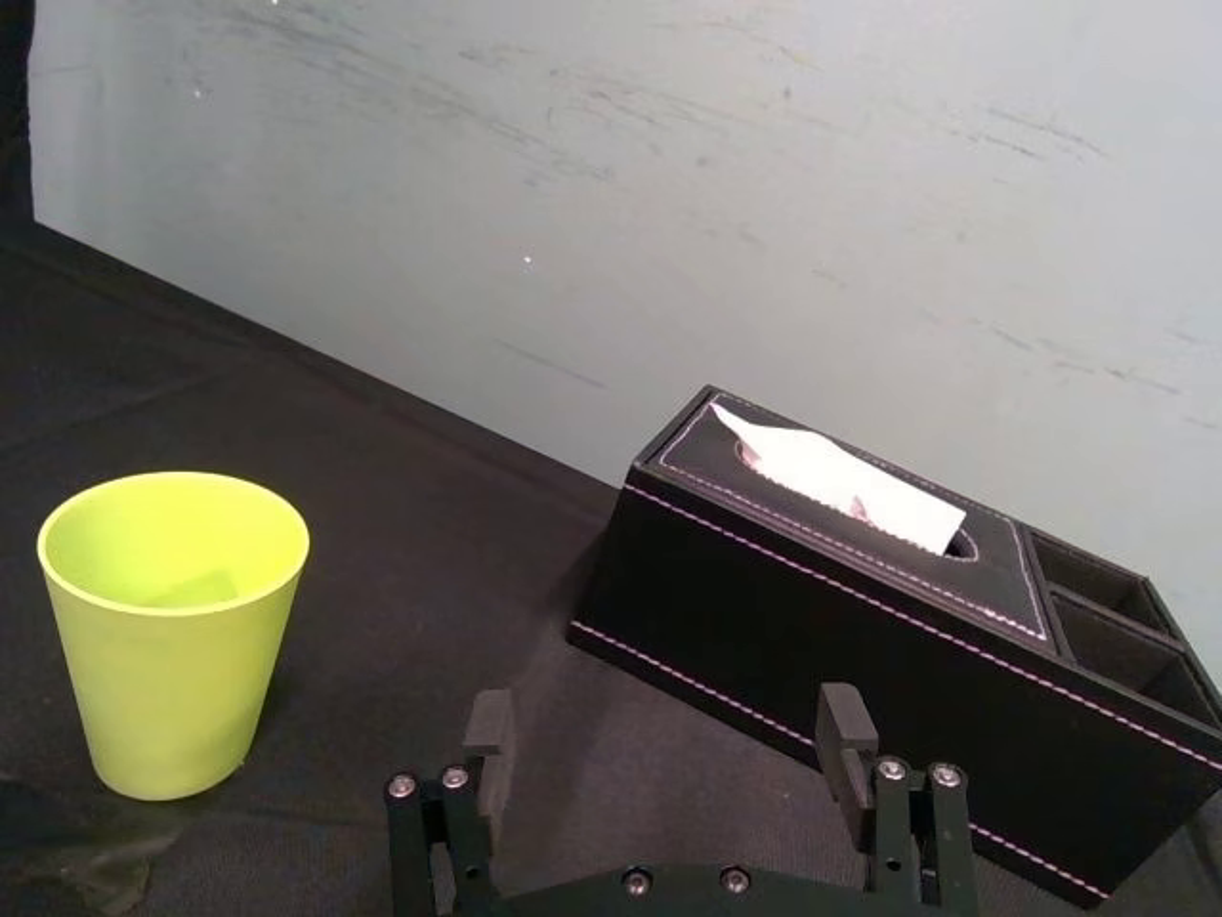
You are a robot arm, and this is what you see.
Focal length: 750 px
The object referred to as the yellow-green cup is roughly 9.5 cm long.
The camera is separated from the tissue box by 28.6 cm.
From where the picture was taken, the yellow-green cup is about 17.9 cm away.
